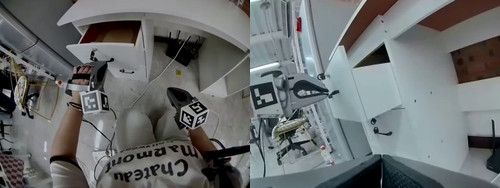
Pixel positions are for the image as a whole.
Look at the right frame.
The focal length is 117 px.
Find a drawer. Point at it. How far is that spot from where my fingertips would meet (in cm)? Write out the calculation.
Where the fingertips would meet: pixel (374, 152), depth ≈ 10.7 cm
Drawer: pixel (376, 89), depth ≈ 27.9 cm
Forward = object depth - fingertip depth = 27.9 - 10.7 = 17.2 cm
Right of the fingertips ≈ -0.6 cm
Down from the fingertips ≈ -7.3 cm
Straight-line distance = √(forward² + right² + down²) = √(17.2² + (-0.6)² + (-7.3)²) = 18.7 cm
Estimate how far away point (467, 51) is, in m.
0.560
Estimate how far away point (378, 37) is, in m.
0.315
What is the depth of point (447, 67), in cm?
51.1
